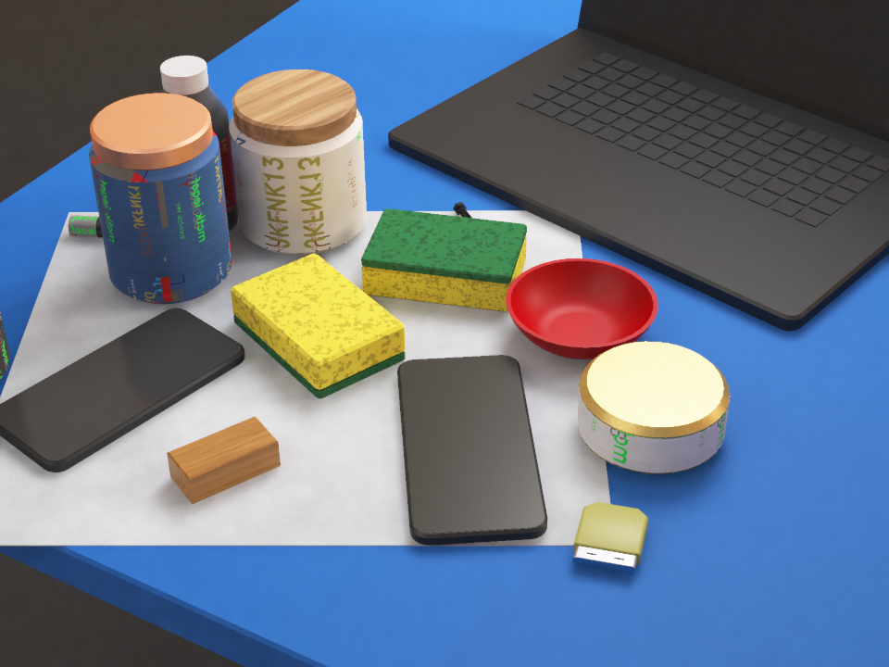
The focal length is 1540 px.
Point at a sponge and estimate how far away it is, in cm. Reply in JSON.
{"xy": [444, 258], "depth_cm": 98.4}
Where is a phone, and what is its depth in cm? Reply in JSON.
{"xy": [116, 388], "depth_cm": 91.4}
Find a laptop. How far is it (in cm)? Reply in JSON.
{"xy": [694, 143], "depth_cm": 113.0}
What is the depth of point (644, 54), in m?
1.245
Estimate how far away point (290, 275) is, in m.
0.972
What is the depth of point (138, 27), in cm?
327.7
